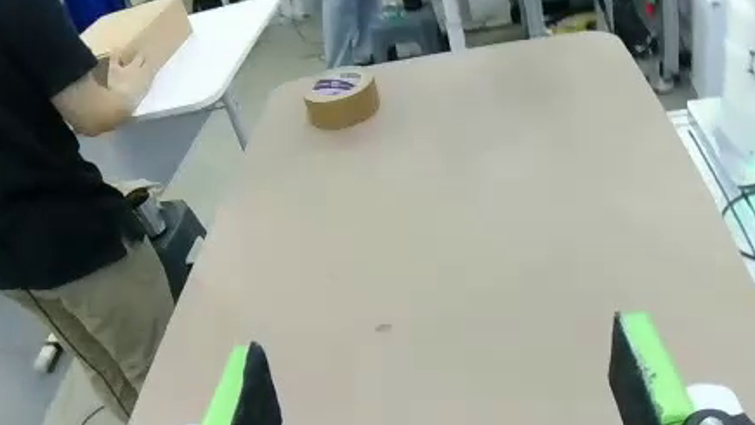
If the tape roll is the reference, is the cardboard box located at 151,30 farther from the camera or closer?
farther
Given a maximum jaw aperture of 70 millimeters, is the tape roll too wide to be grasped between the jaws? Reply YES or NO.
YES
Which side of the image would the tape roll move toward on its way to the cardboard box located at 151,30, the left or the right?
left
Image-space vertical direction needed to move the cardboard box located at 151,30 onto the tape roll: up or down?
down
